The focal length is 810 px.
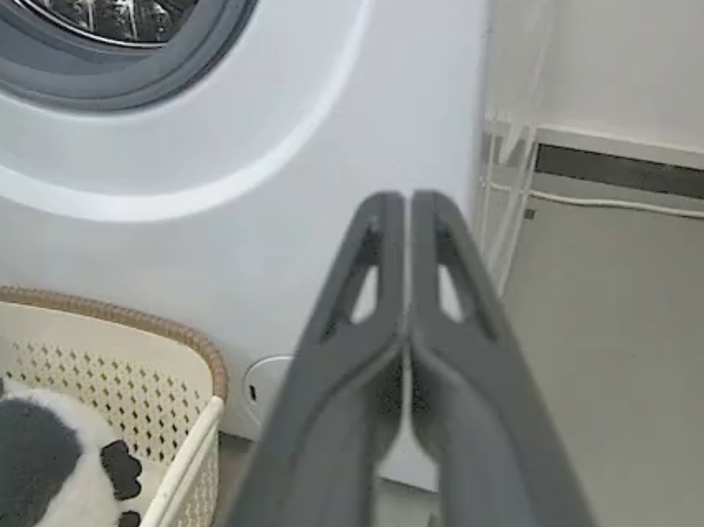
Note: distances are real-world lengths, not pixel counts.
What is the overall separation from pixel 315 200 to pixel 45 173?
0.23 meters

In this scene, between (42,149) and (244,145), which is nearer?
(244,145)

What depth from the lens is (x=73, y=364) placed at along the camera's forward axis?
2.194ft

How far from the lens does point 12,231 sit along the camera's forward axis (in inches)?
24.90

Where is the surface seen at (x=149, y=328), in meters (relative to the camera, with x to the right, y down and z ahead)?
(-0.154, 0.047, 0.627)

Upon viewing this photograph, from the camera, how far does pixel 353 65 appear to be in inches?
17.44

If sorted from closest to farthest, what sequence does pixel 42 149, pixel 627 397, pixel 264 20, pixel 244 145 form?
pixel 264 20
pixel 244 145
pixel 42 149
pixel 627 397

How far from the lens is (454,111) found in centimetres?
43.9

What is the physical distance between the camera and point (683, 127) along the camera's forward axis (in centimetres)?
94.0

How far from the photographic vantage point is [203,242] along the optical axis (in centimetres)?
56.7

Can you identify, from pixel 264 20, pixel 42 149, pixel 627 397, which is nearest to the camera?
pixel 264 20

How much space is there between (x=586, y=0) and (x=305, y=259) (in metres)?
0.54

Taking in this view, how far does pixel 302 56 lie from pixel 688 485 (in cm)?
48.9

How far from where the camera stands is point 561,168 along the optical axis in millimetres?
1027

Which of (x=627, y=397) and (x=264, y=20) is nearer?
(x=264, y=20)

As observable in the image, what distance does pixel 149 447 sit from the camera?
0.69 meters

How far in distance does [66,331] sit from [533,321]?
1.488ft

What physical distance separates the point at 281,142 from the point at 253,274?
4.14 inches

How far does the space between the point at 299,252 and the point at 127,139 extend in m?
0.14

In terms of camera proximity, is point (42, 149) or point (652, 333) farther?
point (652, 333)

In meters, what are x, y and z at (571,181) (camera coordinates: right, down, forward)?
(0.284, -0.107, 1.033)

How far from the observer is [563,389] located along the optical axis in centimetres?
77.3

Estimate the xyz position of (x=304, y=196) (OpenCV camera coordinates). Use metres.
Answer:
(-0.031, -0.044, 0.512)
